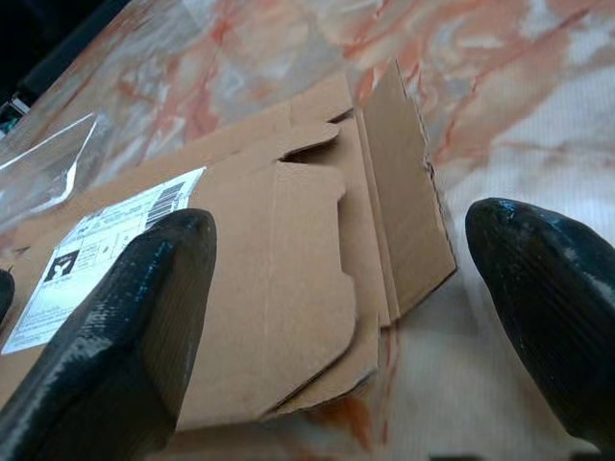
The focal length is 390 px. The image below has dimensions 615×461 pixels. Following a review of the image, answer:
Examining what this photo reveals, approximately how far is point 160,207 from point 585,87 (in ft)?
0.594

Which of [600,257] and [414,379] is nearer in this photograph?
[600,257]

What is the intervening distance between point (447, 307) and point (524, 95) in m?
0.090

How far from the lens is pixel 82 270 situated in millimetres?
191

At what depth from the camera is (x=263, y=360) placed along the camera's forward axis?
115mm

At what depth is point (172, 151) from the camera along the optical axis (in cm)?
25.9

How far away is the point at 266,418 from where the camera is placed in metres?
0.104

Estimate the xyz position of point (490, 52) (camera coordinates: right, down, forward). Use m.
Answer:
(0.079, -0.076, 0.166)

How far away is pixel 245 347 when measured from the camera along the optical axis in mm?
121

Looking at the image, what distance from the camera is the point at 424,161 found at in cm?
13.9

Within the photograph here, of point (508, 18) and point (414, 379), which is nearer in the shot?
point (414, 379)

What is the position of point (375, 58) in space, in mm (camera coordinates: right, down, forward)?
(37, -92, 209)

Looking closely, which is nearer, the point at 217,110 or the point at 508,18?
the point at 508,18

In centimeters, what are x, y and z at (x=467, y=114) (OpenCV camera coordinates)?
(6.2, -4.4, 14.9)

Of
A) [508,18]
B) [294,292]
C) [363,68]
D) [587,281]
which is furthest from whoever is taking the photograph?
[363,68]

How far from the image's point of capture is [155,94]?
0.377 meters

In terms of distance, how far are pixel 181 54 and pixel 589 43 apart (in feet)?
1.275

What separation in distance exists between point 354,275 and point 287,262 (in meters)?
0.024

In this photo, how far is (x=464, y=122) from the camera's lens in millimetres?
147

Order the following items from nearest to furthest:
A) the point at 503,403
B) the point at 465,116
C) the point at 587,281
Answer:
the point at 587,281
the point at 503,403
the point at 465,116

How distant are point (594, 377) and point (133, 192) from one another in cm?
23.9

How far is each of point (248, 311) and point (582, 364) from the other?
0.091 metres

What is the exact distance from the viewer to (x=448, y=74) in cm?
17.0
